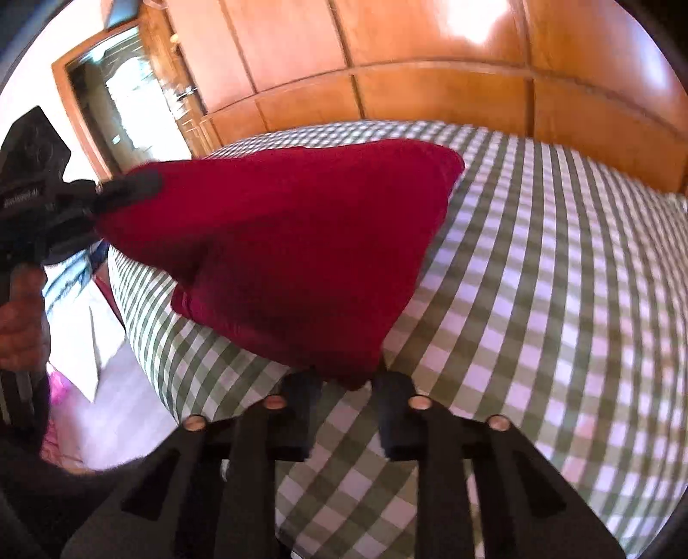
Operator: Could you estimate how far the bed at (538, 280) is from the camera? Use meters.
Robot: Maybe 0.163 m.
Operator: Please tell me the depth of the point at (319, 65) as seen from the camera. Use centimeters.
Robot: Around 49.9 cm.
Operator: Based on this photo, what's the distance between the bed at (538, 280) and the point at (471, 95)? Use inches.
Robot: About 17.4 in.
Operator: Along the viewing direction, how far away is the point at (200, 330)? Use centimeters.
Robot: Around 22.1 cm.
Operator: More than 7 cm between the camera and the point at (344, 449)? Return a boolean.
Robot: True
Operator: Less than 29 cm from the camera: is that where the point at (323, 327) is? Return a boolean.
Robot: True
